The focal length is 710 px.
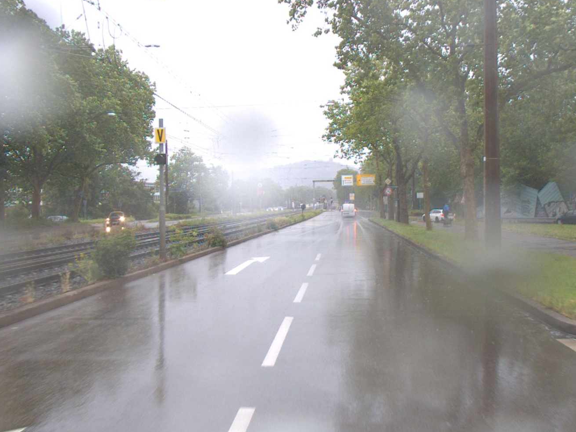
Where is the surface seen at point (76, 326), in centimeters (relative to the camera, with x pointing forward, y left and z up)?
(904, 261, -130)

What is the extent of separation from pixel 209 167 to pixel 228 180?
0.63m

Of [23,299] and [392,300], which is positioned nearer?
[23,299]

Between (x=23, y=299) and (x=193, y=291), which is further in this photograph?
(x=193, y=291)

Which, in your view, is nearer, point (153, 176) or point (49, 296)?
point (49, 296)

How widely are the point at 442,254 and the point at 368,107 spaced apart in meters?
26.4

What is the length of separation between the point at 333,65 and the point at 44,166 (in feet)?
161

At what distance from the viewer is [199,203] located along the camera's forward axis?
62.4 ft

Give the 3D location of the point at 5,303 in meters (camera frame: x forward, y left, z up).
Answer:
(11.13, 4.28, -1.26)

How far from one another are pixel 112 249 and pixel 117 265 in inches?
14.1

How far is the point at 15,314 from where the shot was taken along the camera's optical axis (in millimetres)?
9431

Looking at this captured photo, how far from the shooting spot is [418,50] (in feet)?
85.7

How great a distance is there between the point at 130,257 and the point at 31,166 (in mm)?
55823

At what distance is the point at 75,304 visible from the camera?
1112cm

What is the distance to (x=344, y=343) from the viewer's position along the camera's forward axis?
25.5 feet

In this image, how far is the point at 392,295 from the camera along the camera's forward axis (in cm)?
5938

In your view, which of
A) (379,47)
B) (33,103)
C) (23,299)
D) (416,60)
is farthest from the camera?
(33,103)

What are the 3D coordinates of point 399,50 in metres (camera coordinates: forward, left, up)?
(26.74, -4.24, 6.02)

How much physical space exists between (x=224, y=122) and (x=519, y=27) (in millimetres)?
8999

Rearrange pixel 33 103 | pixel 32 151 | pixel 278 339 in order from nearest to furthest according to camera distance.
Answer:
pixel 278 339 → pixel 33 103 → pixel 32 151

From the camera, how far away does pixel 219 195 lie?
19.0m

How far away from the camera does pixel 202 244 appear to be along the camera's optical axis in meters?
22.5

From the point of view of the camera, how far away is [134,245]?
1377 centimetres
